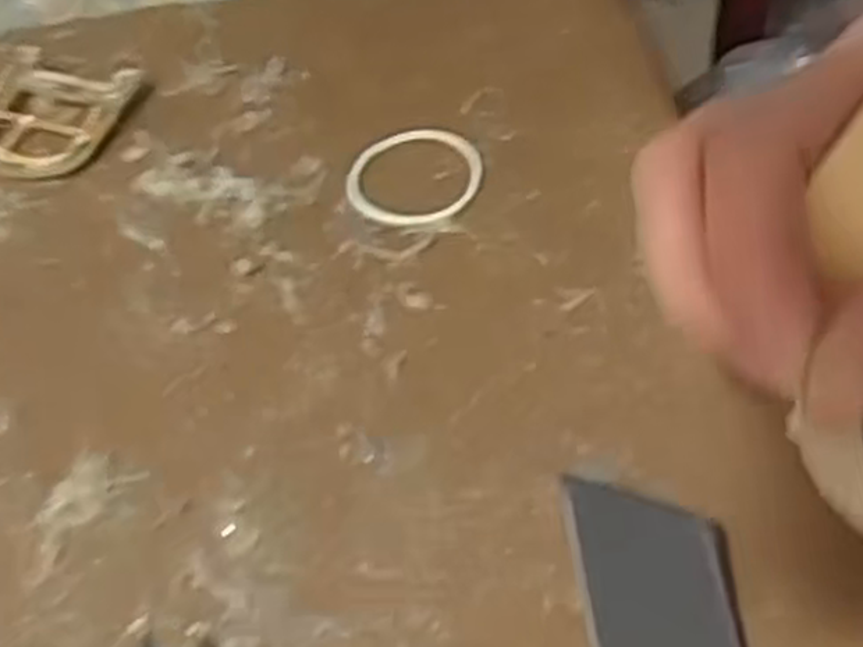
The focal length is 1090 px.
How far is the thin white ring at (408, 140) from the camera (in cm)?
33.8
